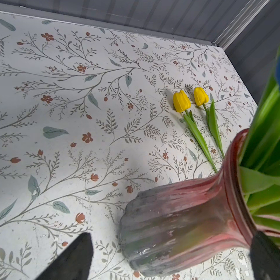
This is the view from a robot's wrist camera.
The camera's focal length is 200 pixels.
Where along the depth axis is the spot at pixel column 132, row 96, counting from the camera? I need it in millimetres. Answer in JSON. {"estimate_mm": 396}
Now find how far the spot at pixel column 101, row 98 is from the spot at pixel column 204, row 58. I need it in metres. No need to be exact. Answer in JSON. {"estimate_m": 0.39}
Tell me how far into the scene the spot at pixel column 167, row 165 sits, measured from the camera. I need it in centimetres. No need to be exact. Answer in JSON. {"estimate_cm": 37}
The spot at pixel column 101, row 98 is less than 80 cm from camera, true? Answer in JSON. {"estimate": true}
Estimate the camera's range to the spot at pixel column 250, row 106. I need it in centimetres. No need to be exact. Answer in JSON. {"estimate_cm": 60}
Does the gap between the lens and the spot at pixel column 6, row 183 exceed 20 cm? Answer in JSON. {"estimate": true}
